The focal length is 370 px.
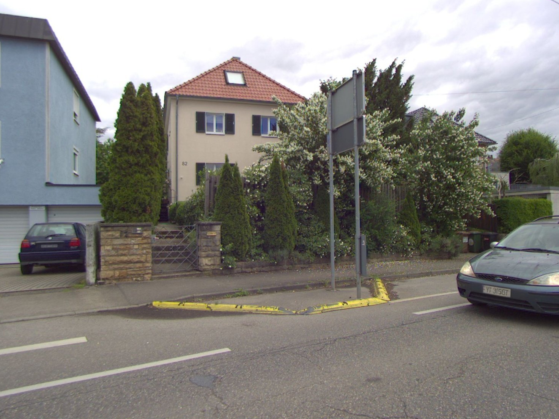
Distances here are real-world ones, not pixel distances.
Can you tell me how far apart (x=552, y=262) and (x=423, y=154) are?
985 centimetres

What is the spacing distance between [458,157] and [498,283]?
30.9ft

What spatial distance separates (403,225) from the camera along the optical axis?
1328cm

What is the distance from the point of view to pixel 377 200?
12044 mm

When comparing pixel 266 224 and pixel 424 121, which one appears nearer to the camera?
pixel 266 224

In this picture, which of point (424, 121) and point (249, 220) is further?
point (424, 121)

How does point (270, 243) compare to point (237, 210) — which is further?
point (270, 243)

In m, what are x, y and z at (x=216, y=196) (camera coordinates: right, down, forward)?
(-1.66, -0.32, 9.63)

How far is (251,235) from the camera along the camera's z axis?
33.4 ft

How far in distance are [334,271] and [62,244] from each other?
23.8ft

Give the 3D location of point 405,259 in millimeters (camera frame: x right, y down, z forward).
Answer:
(3808, 1452, 11671)

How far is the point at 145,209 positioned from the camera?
880 cm

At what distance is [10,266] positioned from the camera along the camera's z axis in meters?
8.82

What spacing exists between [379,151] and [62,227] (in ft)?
31.3

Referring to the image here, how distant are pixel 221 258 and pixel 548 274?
21.4 feet

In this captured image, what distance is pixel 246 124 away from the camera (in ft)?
74.3

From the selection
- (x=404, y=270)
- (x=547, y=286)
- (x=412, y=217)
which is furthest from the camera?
(x=412, y=217)

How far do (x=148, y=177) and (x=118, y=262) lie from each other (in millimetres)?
2070

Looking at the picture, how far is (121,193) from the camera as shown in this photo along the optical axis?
8377 millimetres

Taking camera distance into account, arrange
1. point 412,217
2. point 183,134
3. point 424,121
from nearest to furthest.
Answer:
point 412,217, point 424,121, point 183,134

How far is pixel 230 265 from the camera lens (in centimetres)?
922

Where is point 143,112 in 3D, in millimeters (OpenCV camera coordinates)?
(-3410, -2350, 9152)

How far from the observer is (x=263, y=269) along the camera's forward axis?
29.0 ft
